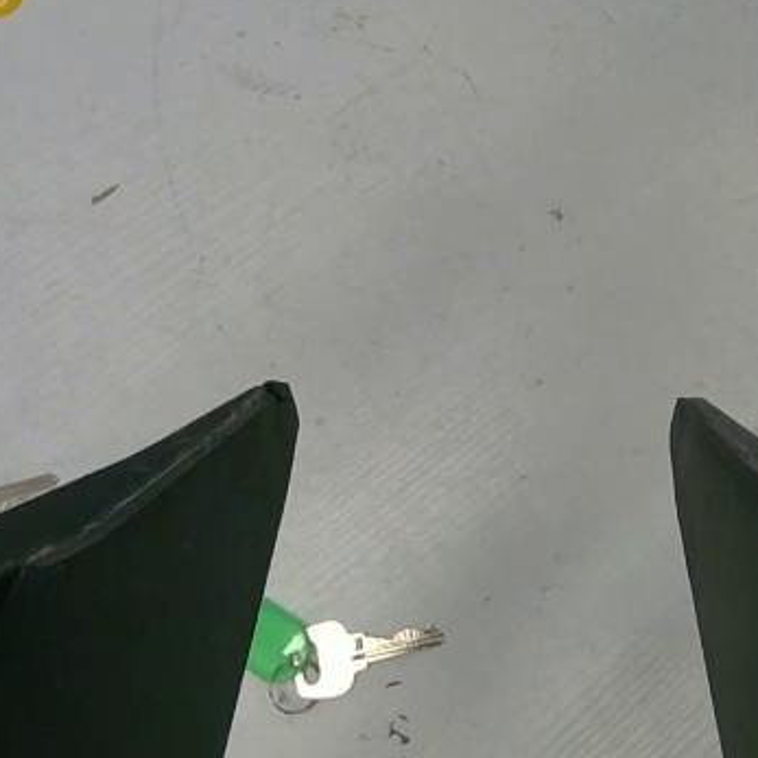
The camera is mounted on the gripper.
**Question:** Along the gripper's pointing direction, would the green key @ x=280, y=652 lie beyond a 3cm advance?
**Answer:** No.

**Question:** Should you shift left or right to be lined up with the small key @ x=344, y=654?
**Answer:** left

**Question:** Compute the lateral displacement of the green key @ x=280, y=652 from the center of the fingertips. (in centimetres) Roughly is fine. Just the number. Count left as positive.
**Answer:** +7

